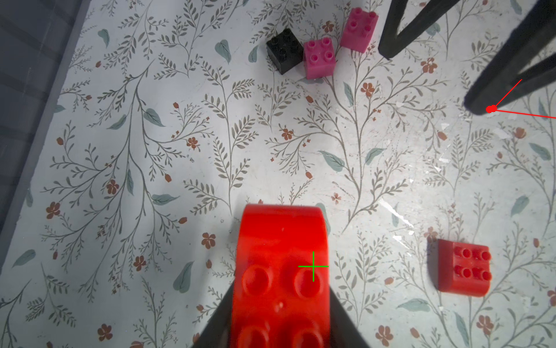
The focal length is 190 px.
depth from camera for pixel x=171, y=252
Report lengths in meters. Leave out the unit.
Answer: 0.22
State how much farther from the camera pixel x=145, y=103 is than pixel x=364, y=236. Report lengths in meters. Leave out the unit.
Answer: 0.04
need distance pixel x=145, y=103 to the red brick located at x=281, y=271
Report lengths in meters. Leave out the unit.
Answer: 0.27
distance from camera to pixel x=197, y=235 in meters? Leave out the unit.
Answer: 0.22
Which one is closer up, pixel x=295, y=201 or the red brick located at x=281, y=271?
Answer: red brick located at x=281, y=271
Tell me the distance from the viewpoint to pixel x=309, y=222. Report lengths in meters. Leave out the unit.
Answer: 0.08
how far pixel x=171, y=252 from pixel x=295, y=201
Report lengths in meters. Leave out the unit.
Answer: 0.15
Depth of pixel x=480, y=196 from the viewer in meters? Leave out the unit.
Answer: 0.21
